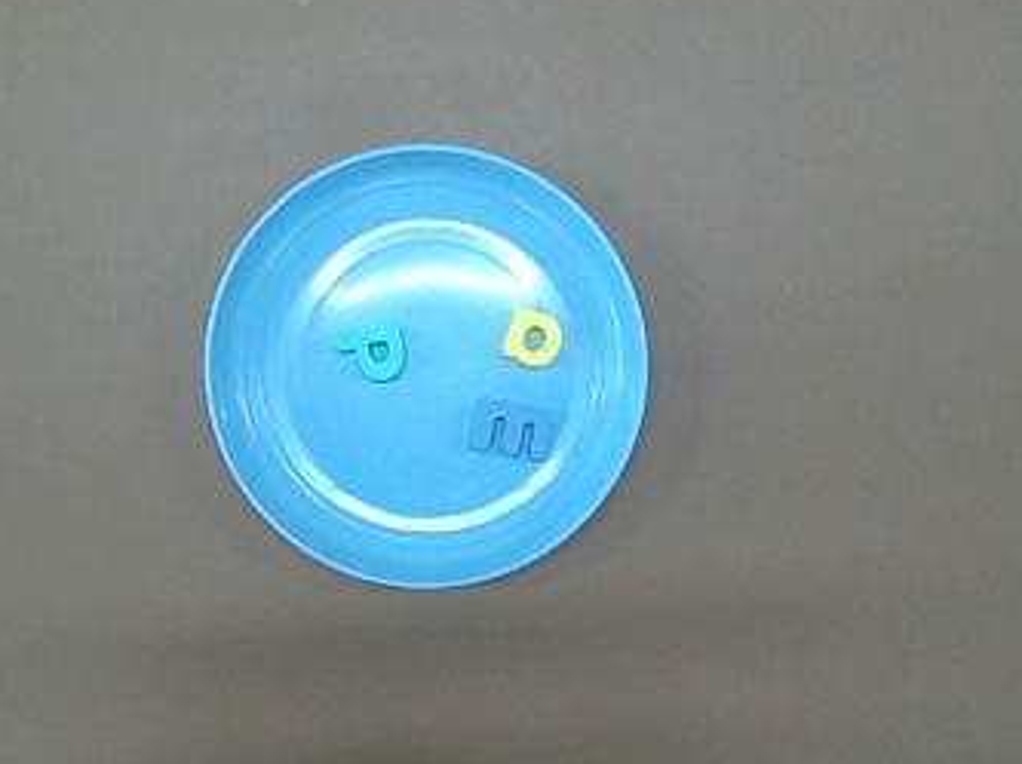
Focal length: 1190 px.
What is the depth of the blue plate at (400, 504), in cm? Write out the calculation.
Actual size: about 20.0 cm
Edge pixels: (204, 366), (649, 366)
Size in pixels = 649 - 204 = 445 px
Distance = focal length * actual size / size in pixels = 1190 * 20.0 / 445 = 53.5 cm
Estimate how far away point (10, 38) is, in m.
0.541
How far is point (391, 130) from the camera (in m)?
0.547
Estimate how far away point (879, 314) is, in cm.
55.7
